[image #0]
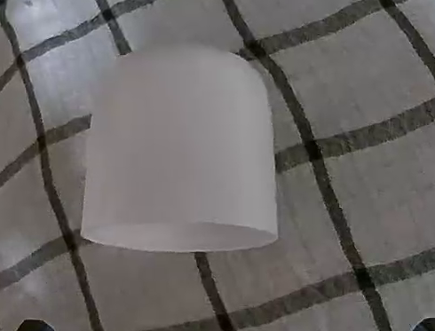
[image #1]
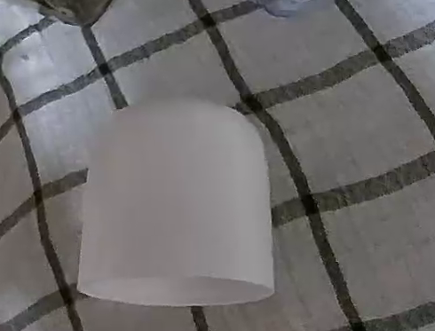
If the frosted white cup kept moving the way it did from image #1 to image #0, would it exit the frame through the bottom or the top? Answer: The top.
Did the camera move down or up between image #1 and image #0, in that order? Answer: Down.
